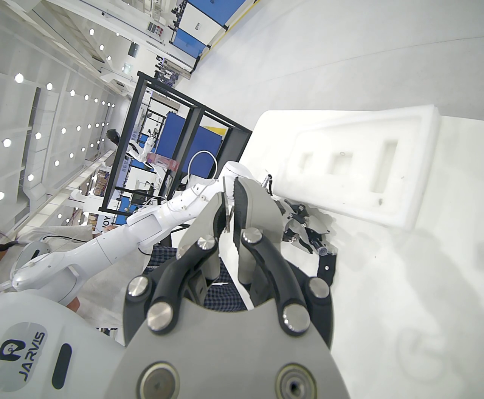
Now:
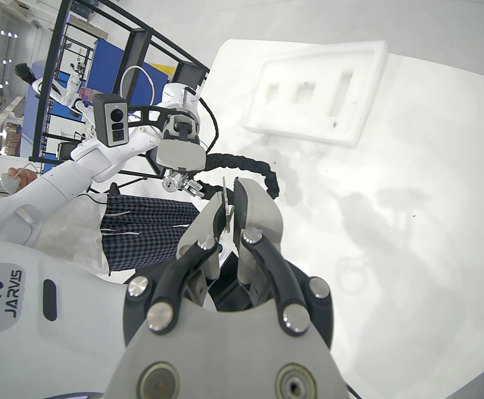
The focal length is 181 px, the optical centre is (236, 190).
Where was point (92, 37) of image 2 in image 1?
[168, 109]
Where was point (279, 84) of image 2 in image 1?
[312, 153]
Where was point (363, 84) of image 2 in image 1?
[412, 156]
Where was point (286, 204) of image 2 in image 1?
hidden
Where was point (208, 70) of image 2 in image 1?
[250, 136]
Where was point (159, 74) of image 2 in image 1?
[213, 135]
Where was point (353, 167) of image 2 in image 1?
[410, 257]
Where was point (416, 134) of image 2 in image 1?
out of view
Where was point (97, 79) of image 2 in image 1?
[165, 143]
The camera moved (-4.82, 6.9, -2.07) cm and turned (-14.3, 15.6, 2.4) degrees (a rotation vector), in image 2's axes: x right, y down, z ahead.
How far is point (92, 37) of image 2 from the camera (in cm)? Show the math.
Match in image 1: (168, 109)
Lens distortion: too large to triangulate
Depth ≈ 296.2 cm
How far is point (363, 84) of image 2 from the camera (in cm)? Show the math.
Match in image 1: (412, 156)
Lens distortion: too large to triangulate
Depth ≈ 33.7 cm
